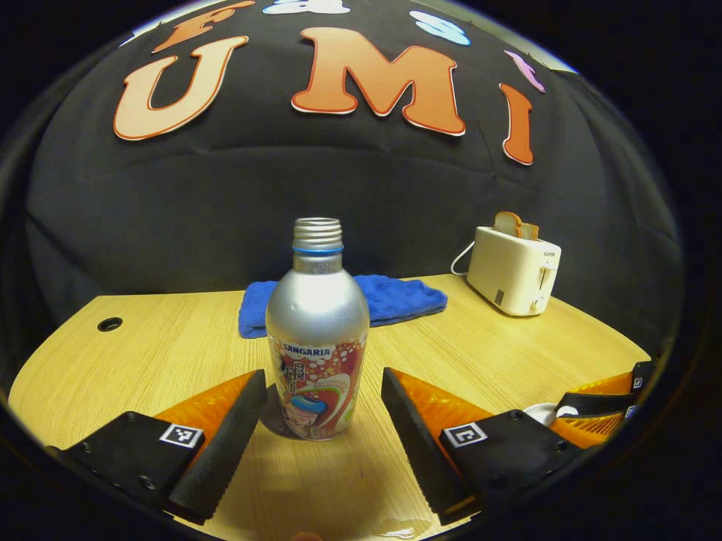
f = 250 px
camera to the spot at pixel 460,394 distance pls About 21.2 cm from the camera.
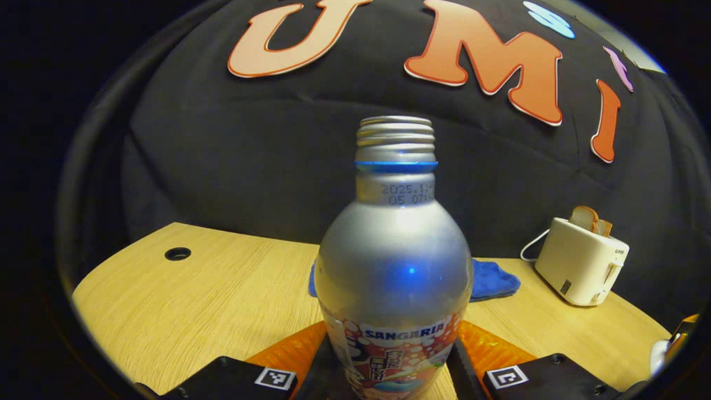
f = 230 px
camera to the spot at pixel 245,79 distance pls About 32.6 cm from the camera.
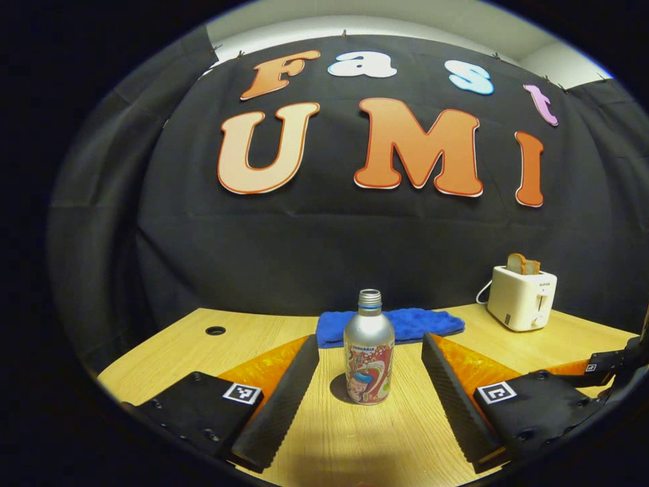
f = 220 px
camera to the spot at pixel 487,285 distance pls About 52.1 cm from the camera.
